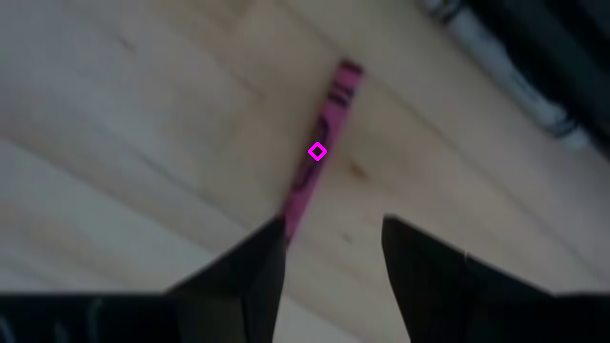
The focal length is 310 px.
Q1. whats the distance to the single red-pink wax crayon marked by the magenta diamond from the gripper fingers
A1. About 1.2 inches.

